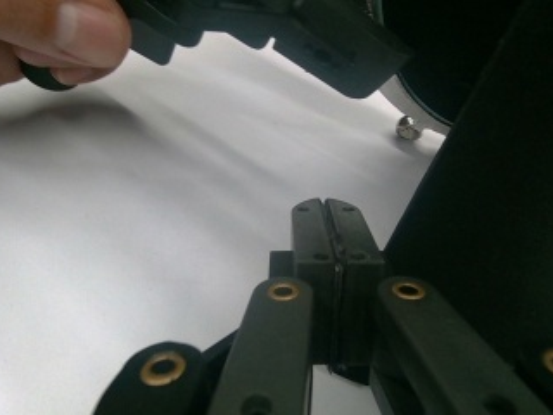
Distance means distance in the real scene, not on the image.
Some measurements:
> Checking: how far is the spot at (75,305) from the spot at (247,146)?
9.3 centimeters
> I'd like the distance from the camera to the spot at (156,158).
16.7 centimeters
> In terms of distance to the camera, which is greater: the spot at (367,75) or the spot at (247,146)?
the spot at (247,146)
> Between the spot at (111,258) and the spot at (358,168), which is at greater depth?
the spot at (358,168)
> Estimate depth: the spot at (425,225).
8.2 centimeters
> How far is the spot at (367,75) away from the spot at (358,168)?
5.4 centimeters
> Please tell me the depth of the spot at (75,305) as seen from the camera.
12.4 centimeters
